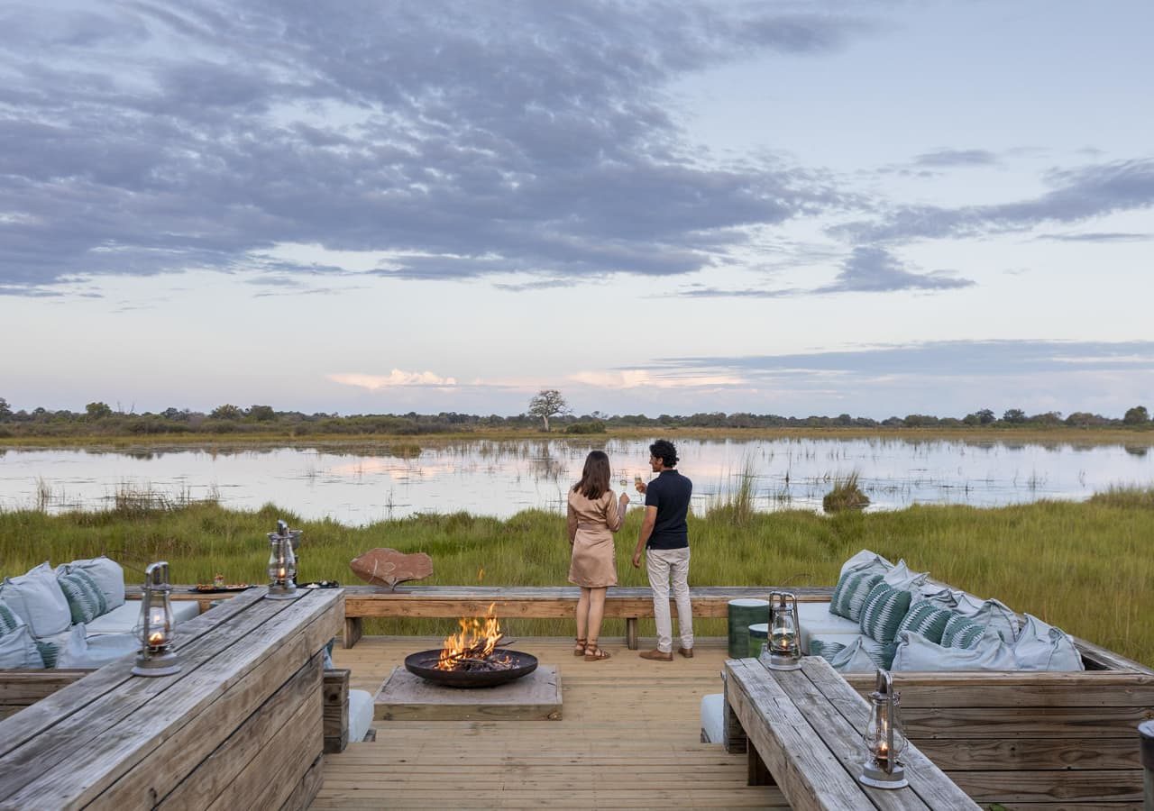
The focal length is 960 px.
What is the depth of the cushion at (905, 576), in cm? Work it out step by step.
Endpoints: (890, 569), (921, 587)
Real size: about 25.6 cm
Size in the image = sqrt((921 - 890)^2 + (587 - 569)^2) = 36 px
Distance = focal length * real size / size in the image = 960 * 25.6 / 36 = 682.7 cm
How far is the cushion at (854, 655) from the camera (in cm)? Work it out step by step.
Endpoints: (830, 663), (877, 663)
Real size: about 22.9 cm
Size in the image = 877 - 830 = 47 px
Distance = focal length * real size / size in the image = 960 * 22.9 / 47 = 467.7 cm
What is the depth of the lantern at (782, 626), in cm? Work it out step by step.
Endpoints: (783, 591), (782, 670)
Real size: about 32.6 cm
Size in the image = sqrt((783 - 782)^2 + (670 - 591)^2) = 79 px
Distance = focal length * real size / size in the image = 960 * 32.6 / 79 = 396.2 cm
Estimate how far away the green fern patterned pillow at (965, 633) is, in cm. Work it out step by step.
Endpoints: (964, 614), (947, 647)
Real size: about 21.1 cm
Size in the image = sqrt((964 - 947)^2 + (647 - 614)^2) = 37 px
Distance = focal length * real size / size in the image = 960 * 21.1 / 37 = 547.5 cm
